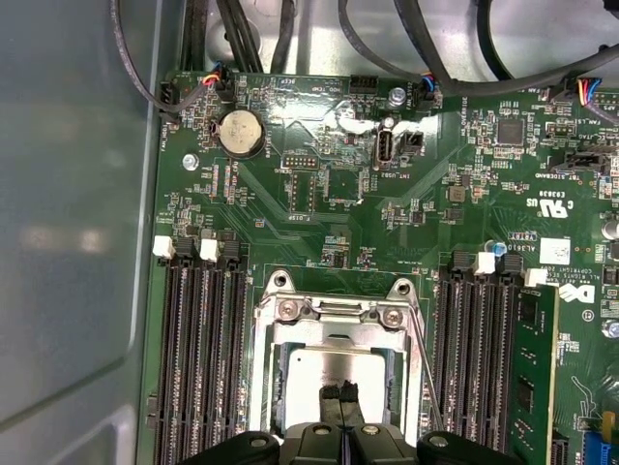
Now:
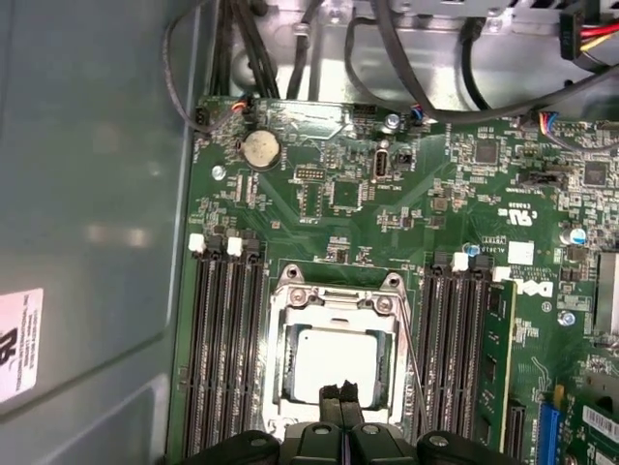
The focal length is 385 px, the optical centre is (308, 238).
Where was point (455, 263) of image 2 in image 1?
[479, 264]
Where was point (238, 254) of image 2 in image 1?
[213, 259]
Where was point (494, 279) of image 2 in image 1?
[527, 284]
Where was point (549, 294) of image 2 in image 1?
[591, 300]
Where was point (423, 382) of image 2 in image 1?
[441, 409]
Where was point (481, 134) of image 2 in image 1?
[503, 109]
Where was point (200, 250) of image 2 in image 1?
[168, 255]
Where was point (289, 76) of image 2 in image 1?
[274, 48]
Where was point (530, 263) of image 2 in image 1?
[566, 262]
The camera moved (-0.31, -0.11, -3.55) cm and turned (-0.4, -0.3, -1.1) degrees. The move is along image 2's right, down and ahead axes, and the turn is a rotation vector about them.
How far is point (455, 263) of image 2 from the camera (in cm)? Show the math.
Same point in image 1: (479, 264)
Lens distortion: small
Corrected for the turn = (479, 264) rotated by (0.4, 0.3, 1.1) degrees = (481, 265)
Disparity in x = 481 - 455 = 26 px
Pixels from centre = 481 - 308 = 173 px
Depth = (focal length * move right - pixels from centre * move ahead) / disparity = (385 * (-0.31) - 173 * (-3.55)) / 26 = (-119.35 - (-614.15)) / 26 = 494.8 / 26 = 19.0 cm
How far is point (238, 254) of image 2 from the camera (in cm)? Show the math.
Same point in image 1: (213, 259)
Lens distortion: small
Corrected for the turn = (213, 259) rotated by (0.4, 0.3, 1.1) degrees = (215, 254)
Disparity in x = 215 - 238 = -23 px
Pixels from centre = 215 - 308 = -93 px
Depth = (focal length * move right - pixels from centre * move ahead) / disparity = (385 * (-0.31) - (-93) * (-3.55)) / (-23) = (-119.35 - 330.15) / (-23) = -449.5 / (-23) = 19.5 cm
